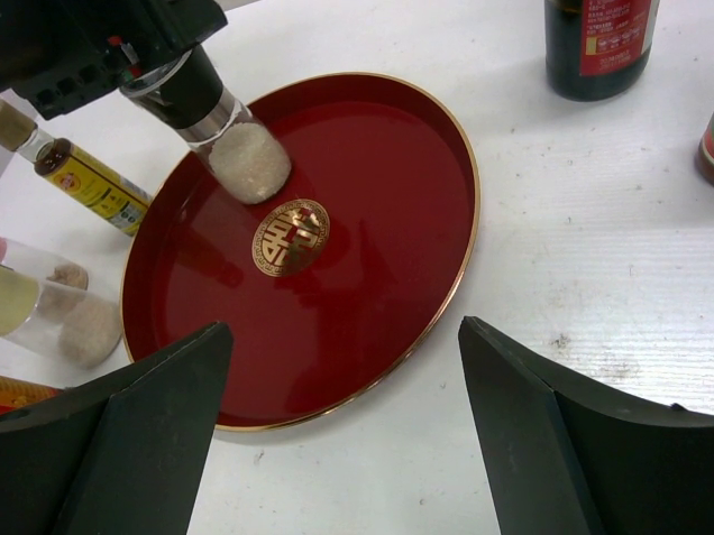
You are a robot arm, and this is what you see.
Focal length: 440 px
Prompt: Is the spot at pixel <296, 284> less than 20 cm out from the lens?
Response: Nope.

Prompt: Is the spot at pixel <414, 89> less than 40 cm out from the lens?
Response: Yep.

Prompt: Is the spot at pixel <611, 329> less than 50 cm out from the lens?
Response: Yep.

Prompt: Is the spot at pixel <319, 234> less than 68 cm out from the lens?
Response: Yep.

